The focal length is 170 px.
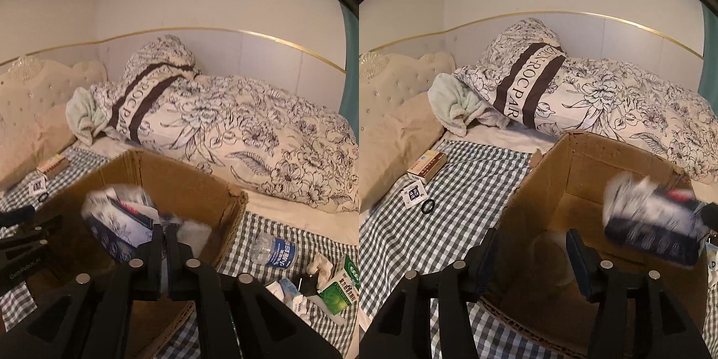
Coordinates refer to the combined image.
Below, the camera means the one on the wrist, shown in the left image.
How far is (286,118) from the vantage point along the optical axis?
0.52m

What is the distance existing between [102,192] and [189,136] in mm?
348

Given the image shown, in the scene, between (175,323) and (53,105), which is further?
(53,105)

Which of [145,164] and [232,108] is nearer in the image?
[145,164]

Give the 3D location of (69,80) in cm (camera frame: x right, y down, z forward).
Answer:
(-89.7, -85.1, 103.3)

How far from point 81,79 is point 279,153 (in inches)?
61.79

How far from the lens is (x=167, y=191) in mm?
327

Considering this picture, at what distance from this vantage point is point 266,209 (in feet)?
1.36

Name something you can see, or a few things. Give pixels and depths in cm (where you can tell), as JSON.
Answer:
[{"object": "floral duvet", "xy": [260, 143], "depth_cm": 41.9}, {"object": "green carton", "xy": [343, 284]}, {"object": "water bottle", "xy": [274, 251]}, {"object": "open cardboard box", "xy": [185, 179], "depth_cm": 28.6}]

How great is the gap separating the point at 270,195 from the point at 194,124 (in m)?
0.30

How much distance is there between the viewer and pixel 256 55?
2.564 feet

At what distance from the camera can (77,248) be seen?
247mm

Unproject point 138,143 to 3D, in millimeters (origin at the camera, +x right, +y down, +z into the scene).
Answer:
(-131, -118, 531)

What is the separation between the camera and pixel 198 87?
0.54 metres

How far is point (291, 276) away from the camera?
0.26 metres

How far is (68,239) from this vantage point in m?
0.23

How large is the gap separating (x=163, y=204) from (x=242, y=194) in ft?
0.59

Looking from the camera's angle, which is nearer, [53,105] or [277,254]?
[277,254]
